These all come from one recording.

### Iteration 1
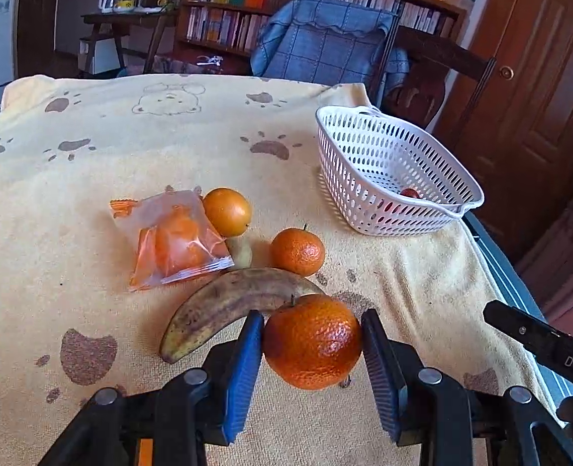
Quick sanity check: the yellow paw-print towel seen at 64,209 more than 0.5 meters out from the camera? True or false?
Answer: False
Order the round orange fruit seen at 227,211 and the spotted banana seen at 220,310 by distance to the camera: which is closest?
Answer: The spotted banana

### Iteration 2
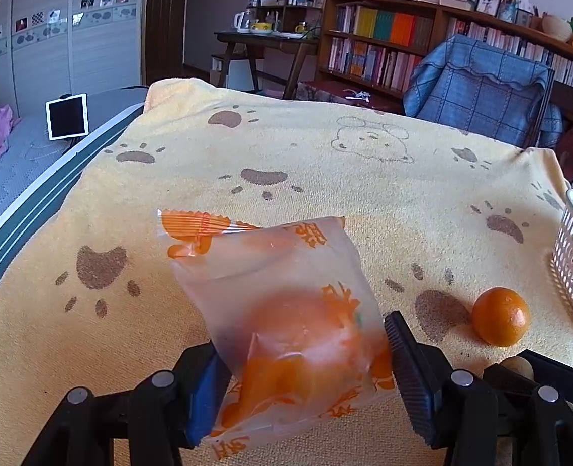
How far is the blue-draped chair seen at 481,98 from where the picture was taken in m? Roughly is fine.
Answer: 0.92 meters
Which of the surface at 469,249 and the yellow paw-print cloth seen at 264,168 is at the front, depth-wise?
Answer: The surface at 469,249
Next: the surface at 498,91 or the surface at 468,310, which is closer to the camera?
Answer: The surface at 468,310

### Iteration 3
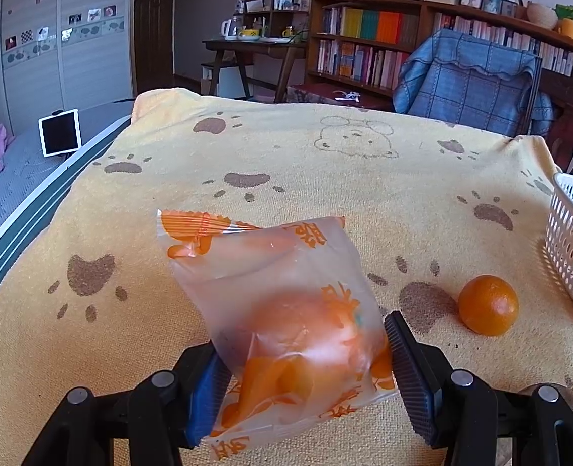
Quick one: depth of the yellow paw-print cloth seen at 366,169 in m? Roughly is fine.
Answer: 0.31 meters
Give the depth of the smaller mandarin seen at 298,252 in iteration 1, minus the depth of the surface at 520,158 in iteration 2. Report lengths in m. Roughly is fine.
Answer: -0.16 meters
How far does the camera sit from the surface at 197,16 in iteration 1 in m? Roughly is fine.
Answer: 1.55 meters
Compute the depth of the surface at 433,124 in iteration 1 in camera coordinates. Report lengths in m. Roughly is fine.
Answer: 1.32 meters
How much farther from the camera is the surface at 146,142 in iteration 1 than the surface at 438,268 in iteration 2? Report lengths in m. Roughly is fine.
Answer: 0.10 meters
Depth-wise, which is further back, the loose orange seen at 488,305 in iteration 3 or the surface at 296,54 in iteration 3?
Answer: The surface at 296,54 in iteration 3
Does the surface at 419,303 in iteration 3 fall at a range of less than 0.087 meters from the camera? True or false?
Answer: False
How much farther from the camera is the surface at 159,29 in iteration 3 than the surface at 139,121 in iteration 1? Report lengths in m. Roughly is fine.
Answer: 3.58 meters
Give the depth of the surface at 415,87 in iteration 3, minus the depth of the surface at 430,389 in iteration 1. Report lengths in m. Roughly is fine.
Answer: 1.03 meters
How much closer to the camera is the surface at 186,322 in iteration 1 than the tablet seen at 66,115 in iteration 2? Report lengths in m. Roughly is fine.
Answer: 0.77 meters
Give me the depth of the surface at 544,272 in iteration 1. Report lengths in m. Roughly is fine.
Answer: 1.03 meters
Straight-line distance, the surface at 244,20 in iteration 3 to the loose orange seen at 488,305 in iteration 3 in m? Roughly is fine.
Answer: 2.98 meters
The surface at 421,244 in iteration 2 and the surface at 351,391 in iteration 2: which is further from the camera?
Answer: The surface at 421,244 in iteration 2
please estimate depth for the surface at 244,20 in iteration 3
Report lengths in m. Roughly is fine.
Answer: 2.32 meters
